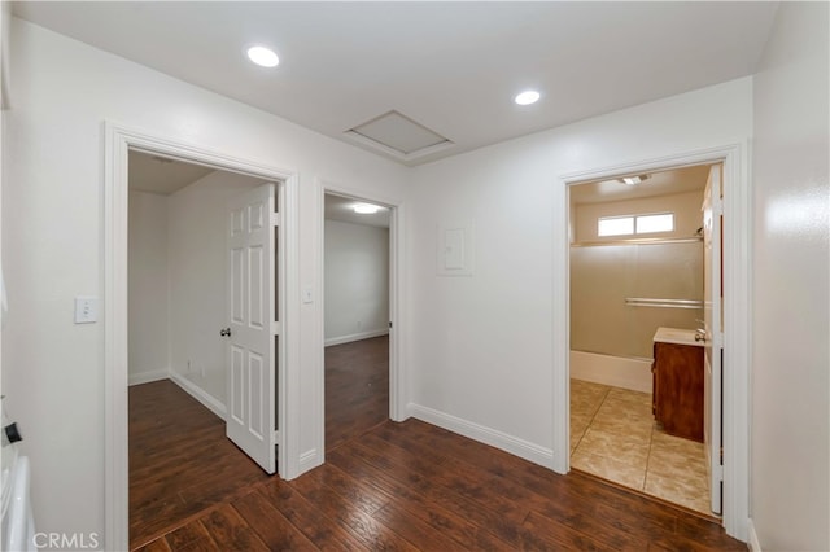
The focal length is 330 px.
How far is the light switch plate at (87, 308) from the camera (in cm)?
154.0
